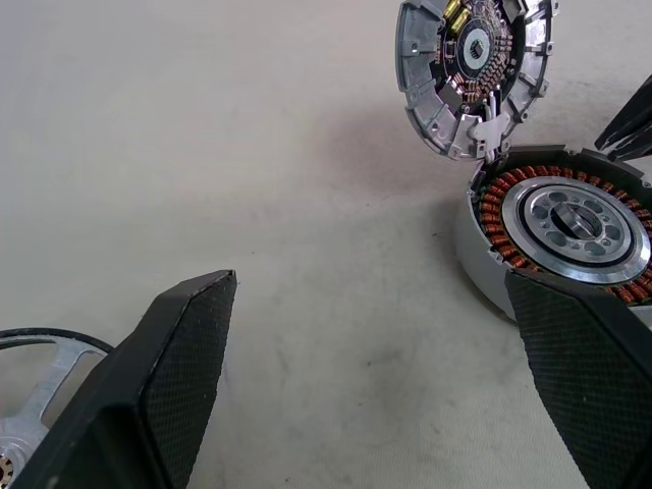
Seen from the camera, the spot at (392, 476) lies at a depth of 130 mm.
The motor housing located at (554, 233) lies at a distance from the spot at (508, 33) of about 92 mm.
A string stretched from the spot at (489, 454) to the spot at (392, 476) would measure 34 mm.
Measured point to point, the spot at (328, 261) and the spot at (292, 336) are 40 mm apart.
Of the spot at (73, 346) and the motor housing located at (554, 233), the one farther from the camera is the motor housing located at (554, 233).
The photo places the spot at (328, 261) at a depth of 185 mm.
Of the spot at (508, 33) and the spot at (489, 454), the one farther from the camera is the spot at (508, 33).
